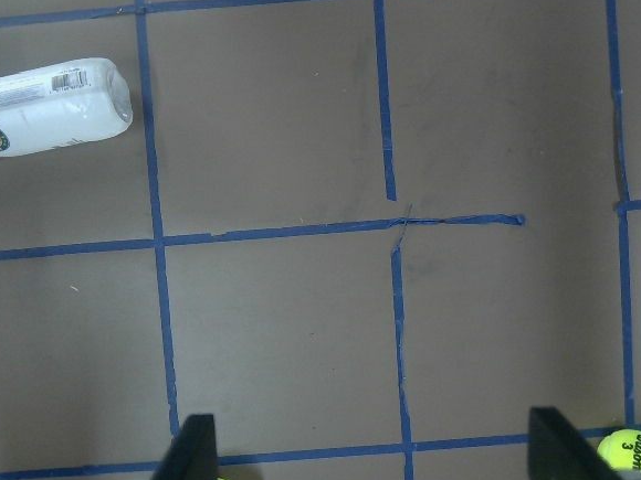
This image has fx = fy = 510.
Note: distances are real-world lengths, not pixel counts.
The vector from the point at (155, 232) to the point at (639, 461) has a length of 21.0 in.
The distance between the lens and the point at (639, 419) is 21.1 in.
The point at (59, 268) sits 21.2 in from the camera.
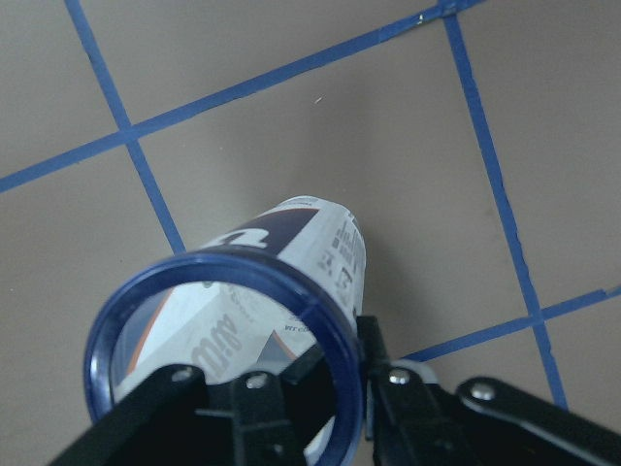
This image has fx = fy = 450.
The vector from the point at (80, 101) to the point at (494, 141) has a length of 11.8 in.
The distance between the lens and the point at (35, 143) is 13.0 in.
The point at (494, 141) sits 12.9 in from the camera.
